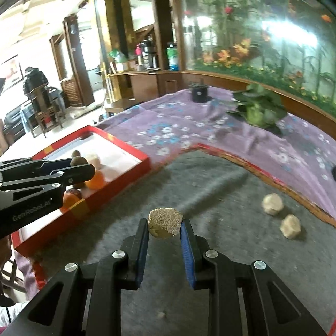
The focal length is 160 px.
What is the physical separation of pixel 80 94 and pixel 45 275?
399.2cm

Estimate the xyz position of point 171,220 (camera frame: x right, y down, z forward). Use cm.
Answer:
(0.3, 4.0, 11.5)

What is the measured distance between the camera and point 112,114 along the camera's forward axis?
64.87 inches

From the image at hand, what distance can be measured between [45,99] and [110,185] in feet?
10.567

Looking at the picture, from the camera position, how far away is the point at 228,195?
21.7cm

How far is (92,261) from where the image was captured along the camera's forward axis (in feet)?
0.493

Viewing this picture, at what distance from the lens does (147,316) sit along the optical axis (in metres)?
0.107

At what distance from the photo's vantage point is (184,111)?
467 mm

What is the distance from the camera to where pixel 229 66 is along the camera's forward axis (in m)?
1.082

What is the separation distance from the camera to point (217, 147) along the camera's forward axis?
0.993ft

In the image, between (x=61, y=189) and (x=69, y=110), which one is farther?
(x=69, y=110)

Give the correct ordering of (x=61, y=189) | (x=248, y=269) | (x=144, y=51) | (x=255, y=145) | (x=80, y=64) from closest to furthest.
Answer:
(x=248, y=269) → (x=61, y=189) → (x=255, y=145) → (x=144, y=51) → (x=80, y=64)

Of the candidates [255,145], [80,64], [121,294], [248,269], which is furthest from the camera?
[80,64]

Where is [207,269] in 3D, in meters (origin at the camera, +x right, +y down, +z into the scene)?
(0.019, 0.047, 0.062)

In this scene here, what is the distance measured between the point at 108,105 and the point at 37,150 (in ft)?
5.308

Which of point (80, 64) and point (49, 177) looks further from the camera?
point (80, 64)

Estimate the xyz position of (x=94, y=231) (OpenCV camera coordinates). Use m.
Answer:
(-0.096, 0.082, 0.181)

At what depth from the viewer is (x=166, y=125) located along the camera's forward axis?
0.400m

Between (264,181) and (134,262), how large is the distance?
0.780ft

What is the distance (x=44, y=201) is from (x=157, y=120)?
382 millimetres

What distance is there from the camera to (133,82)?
160.8 centimetres

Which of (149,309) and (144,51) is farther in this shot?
(144,51)

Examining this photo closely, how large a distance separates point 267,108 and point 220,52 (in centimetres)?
112.0
